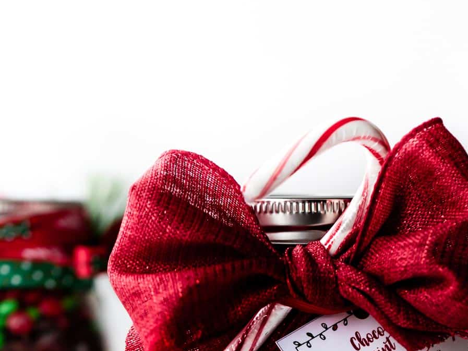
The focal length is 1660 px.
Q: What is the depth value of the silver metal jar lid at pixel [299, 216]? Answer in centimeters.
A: 54.0
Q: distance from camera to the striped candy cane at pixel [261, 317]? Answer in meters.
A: 0.533
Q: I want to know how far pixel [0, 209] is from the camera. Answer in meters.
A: 0.629
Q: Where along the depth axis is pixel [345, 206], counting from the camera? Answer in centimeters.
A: 54.6
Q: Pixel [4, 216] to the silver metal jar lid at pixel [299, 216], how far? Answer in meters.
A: 0.142
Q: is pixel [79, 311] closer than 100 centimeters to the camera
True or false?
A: true
